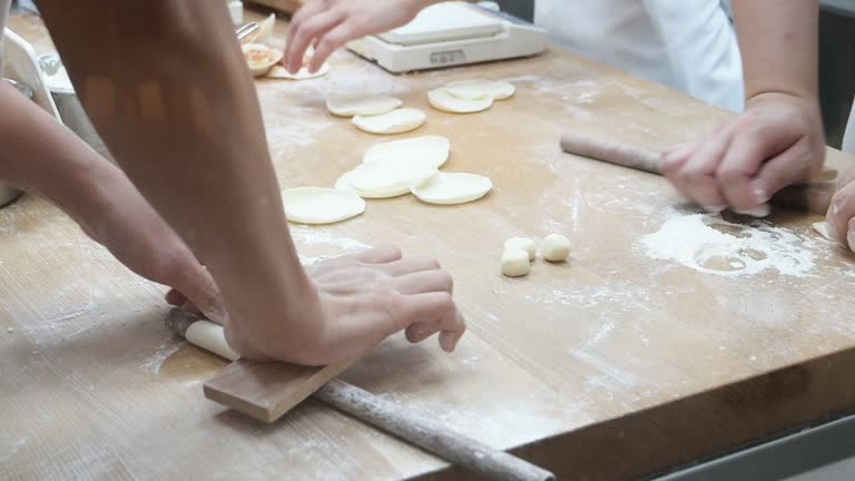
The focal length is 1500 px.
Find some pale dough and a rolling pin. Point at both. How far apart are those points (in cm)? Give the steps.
Pale dough: pixel (390, 176), depth ~ 149.7 cm
Rolling pin: pixel (652, 164), depth ~ 151.3 cm
Difference across the image ~ 26.5 cm
Depth difference = 151.3 - 149.7 = 1.6 cm
Distance = sqrt(difference across the image**2 + depth difference**2) = sqrt(26.5**2 + 1.6**2) = 26.5 cm
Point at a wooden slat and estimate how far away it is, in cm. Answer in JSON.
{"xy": [267, 386], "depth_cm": 111.4}
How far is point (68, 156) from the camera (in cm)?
122.9
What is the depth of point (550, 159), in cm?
156.1
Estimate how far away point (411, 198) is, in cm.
148.0
